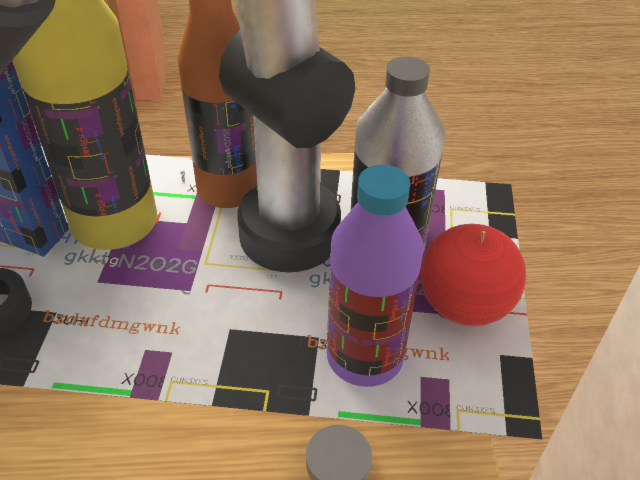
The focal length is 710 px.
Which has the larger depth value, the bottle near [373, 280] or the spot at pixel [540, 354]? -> spot at pixel [540, 354]
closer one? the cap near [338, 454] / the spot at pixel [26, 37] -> spot at pixel [26, 37]
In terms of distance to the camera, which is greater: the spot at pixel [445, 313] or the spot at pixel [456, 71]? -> spot at pixel [456, 71]
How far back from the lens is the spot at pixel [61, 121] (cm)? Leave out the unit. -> 51
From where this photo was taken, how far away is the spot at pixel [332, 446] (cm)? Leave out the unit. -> 47
